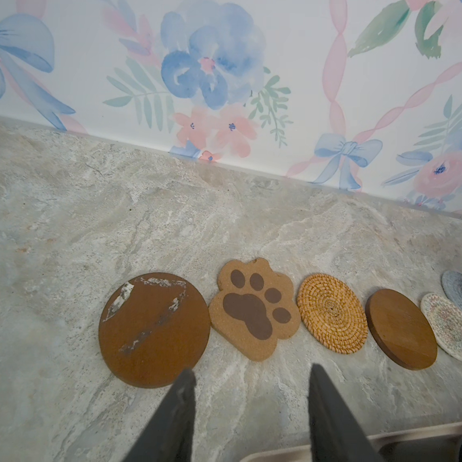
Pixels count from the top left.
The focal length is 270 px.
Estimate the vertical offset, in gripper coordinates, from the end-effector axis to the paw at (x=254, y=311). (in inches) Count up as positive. -6
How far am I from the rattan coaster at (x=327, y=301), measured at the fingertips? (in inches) 12
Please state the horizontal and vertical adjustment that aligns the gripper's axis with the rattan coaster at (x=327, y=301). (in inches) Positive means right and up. (5, -7)
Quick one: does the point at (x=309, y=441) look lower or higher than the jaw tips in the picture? lower
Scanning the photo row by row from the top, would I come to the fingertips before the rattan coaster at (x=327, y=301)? no
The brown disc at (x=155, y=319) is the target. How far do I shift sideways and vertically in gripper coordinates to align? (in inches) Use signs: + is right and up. (-4, -5)
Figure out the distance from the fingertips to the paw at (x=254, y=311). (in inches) 9
